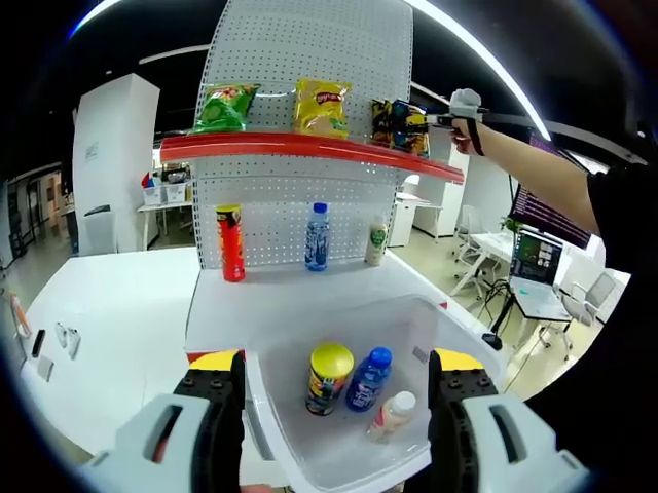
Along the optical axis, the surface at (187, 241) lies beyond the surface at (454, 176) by 234 cm.
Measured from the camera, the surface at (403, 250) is 347 cm away.
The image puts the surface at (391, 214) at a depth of 81 cm.
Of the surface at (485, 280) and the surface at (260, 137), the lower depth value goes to the surface at (260, 137).
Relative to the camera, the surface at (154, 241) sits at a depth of 263 cm.
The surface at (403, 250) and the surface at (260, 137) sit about 341 cm from each other.
